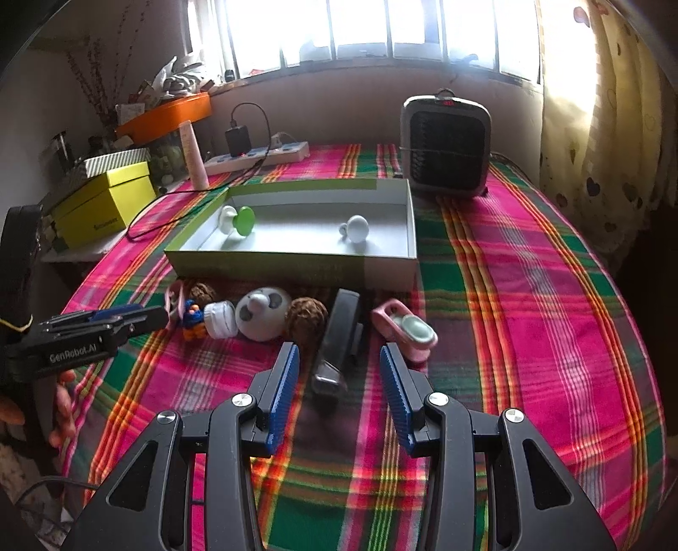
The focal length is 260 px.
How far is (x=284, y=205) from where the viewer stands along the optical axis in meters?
0.327

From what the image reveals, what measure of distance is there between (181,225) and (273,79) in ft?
1.596

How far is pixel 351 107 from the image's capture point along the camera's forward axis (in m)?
0.541

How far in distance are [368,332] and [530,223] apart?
0.882ft

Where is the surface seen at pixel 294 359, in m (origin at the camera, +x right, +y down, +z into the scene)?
(-0.018, 0.033, 0.109)

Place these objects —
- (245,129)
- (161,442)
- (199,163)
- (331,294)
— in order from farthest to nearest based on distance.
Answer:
(245,129) → (199,163) → (331,294) → (161,442)

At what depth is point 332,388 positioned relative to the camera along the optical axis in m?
0.136

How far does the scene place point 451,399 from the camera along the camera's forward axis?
76mm

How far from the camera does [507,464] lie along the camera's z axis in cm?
4.8

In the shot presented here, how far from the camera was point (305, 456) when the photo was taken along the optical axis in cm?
12.2

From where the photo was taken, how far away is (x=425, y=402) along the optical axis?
7.6 centimetres

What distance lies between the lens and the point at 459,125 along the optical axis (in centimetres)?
24.1

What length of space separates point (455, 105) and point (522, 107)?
0.458m

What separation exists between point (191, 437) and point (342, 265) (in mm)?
152

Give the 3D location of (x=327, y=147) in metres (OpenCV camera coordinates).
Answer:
(-0.021, -0.313, 0.540)

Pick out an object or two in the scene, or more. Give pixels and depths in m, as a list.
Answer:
- plaid cloth (530, 297): 0.182 m
- small heater (445, 144): 0.263 m
- black stapler (339, 339): 0.149 m

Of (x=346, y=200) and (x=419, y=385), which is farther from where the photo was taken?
(x=346, y=200)

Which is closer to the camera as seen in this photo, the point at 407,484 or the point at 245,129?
the point at 407,484
